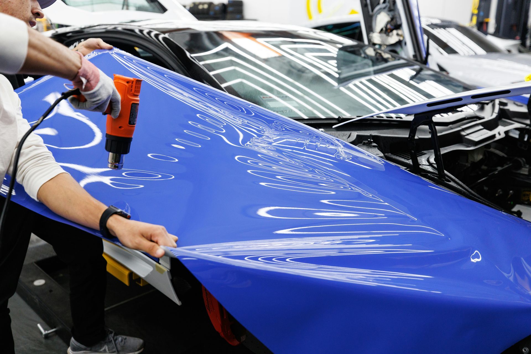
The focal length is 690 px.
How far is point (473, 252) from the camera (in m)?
1.742
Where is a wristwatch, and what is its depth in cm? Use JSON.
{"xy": [106, 218], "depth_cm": 168.2}
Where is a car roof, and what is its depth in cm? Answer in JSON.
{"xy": [195, 25], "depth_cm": 292.1}
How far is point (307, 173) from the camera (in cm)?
194.7
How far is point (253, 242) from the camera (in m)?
1.638
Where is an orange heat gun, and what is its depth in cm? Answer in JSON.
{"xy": [122, 120], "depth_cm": 180.4}
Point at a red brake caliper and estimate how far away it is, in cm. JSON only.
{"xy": [219, 318], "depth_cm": 191.0}
